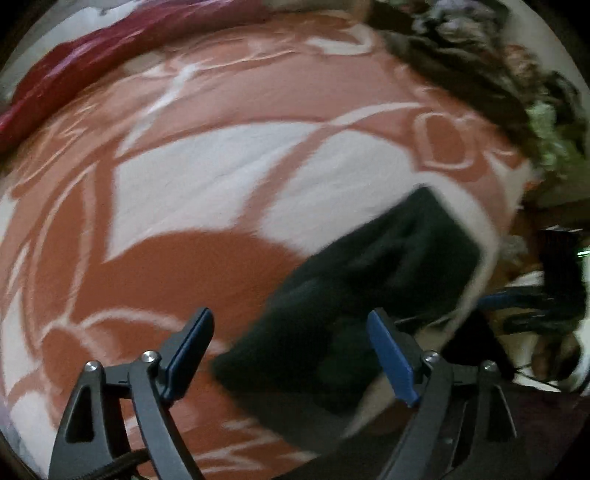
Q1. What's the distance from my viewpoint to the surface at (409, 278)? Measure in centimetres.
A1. That's 24.1 centimetres.

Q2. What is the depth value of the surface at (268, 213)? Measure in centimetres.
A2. It's about 29.4 centimetres away.

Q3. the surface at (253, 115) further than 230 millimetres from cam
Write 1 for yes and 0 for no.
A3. 1

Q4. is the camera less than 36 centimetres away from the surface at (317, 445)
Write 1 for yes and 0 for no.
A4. 1

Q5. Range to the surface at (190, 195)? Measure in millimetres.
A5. Maybe 291 millimetres.

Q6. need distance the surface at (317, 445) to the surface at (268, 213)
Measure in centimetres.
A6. That's roughly 30.7 centimetres.

